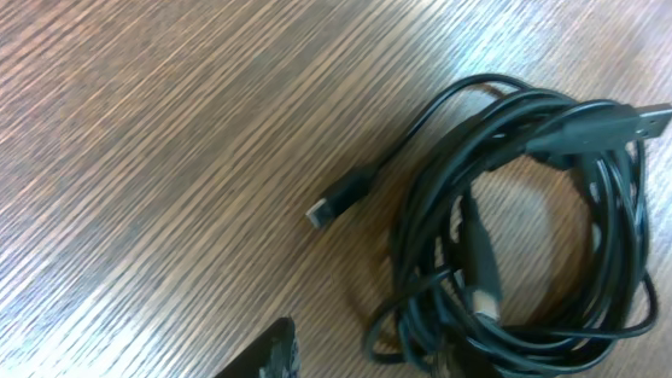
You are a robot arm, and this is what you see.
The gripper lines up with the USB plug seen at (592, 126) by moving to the right.
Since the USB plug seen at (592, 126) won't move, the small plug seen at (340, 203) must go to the right in the image to meet it.
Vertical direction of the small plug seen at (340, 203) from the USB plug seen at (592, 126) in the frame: down
